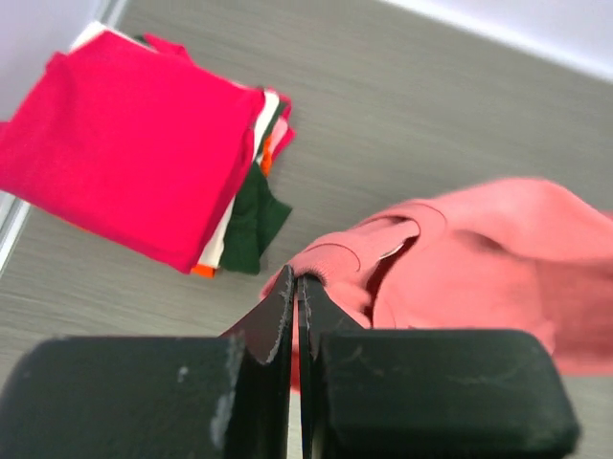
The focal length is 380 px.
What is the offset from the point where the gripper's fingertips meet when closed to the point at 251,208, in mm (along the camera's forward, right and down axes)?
(278, -60, -44)

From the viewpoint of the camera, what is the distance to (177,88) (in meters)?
0.392

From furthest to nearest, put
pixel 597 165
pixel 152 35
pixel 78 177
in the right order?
pixel 597 165 > pixel 152 35 > pixel 78 177

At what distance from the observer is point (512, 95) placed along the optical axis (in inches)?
22.79

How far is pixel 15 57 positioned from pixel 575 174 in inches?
30.12

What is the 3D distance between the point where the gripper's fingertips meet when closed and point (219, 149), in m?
0.262

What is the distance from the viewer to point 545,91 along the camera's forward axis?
59.0 centimetres

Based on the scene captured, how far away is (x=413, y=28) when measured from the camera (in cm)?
58.1

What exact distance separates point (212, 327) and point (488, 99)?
516mm

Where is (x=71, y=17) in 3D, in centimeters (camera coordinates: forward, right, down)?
(50.1, -31.8, -28.9)

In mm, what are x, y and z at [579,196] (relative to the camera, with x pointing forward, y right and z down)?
(555, 407, -52)

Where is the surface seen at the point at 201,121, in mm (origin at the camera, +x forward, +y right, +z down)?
(383, -108, -112)

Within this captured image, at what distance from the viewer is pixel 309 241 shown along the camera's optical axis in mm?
481

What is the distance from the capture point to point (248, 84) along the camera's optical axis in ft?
1.702

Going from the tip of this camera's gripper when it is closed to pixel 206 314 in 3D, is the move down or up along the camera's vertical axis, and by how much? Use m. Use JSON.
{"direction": "down", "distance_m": 0.080}

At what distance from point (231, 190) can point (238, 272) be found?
4.76 inches

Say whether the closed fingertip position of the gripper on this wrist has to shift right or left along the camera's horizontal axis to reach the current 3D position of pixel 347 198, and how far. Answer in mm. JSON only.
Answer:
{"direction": "right", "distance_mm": 56}

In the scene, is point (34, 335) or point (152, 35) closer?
point (34, 335)

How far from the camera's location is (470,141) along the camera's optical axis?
549mm

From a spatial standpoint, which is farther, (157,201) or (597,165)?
(597,165)

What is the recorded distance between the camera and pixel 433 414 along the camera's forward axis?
3.0cm

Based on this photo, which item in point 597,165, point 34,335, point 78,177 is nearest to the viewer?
point 78,177

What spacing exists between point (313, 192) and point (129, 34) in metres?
0.335

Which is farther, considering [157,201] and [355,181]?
[355,181]

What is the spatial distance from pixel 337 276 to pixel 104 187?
0.941ft

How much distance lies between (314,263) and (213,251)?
10.91 inches

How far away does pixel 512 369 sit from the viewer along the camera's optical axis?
3.2 centimetres
